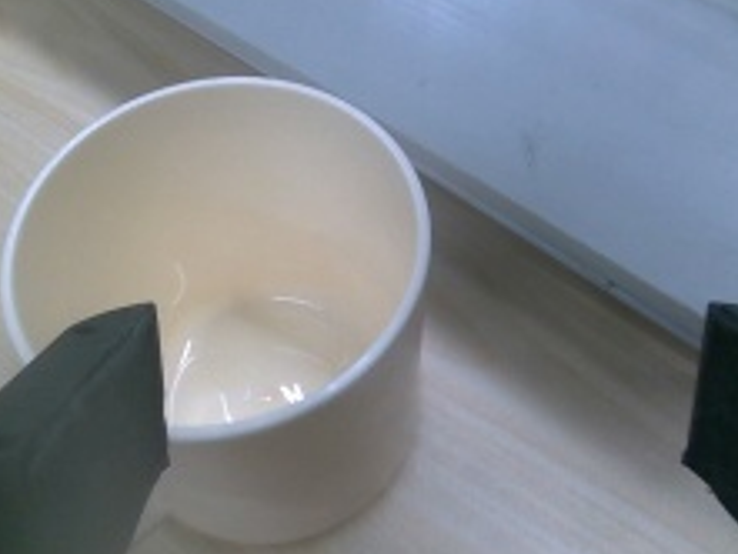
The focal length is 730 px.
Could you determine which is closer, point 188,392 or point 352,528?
point 352,528

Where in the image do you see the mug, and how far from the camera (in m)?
[228,302], 0.233 m

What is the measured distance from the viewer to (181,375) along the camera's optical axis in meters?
0.221

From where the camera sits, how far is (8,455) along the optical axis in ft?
0.207

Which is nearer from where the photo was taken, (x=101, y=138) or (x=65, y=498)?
(x=65, y=498)

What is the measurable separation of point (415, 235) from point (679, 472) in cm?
11.8

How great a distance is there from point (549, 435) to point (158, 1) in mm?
225

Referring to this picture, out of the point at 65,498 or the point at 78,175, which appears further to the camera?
the point at 78,175

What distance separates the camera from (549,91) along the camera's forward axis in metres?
0.256

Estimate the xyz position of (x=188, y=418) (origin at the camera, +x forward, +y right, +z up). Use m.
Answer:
(0.213, -0.054, -0.042)

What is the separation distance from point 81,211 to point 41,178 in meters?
0.015

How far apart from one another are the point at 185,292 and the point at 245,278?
20mm

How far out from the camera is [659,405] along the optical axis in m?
0.213

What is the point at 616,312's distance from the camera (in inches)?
9.02

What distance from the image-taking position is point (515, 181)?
23.6 cm

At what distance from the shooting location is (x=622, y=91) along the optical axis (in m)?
0.256

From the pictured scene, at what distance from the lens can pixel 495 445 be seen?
0.681 ft

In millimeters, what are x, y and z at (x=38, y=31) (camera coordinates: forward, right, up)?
(299, -136, 101)
